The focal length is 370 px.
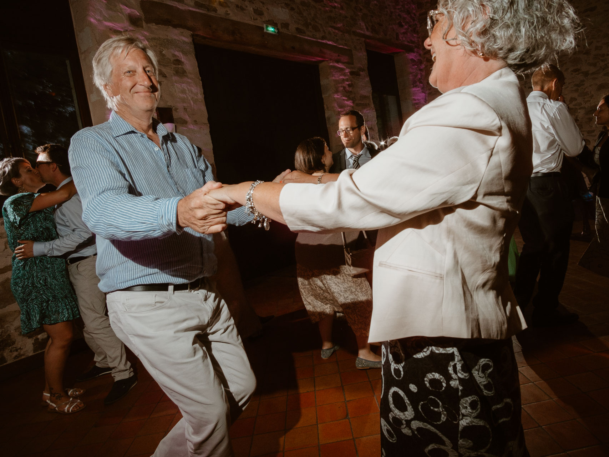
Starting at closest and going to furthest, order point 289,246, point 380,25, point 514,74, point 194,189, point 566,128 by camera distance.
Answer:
point 514,74 → point 194,189 → point 566,128 → point 289,246 → point 380,25

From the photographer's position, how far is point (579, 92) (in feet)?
27.0

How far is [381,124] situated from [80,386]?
8.08m

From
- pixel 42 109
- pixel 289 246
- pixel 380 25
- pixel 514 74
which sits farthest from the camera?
pixel 380 25

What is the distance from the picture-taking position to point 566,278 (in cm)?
413

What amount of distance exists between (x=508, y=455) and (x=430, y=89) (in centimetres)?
989

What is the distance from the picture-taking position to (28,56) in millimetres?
4272

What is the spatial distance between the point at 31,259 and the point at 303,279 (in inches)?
87.4

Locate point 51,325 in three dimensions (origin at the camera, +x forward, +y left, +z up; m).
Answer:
(3.02, 2.00, -0.77)

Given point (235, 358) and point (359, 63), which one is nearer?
point (235, 358)

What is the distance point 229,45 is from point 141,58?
4.43 meters

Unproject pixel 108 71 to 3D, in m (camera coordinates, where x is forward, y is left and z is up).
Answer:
(1.74, 0.90, 0.72)

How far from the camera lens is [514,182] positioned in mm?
942

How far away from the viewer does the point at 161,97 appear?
15.7 ft

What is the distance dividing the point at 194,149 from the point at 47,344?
7.43 feet

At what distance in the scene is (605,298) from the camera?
11.3 ft

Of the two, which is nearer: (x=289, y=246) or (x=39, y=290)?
(x=39, y=290)

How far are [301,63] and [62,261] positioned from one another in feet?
17.9

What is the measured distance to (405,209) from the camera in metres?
0.85

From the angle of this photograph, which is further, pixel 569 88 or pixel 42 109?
pixel 569 88

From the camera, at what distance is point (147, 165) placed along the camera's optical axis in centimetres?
161

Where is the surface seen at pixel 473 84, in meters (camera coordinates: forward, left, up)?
(0.91, -0.43, 0.37)

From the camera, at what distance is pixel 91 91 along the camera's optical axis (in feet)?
14.5
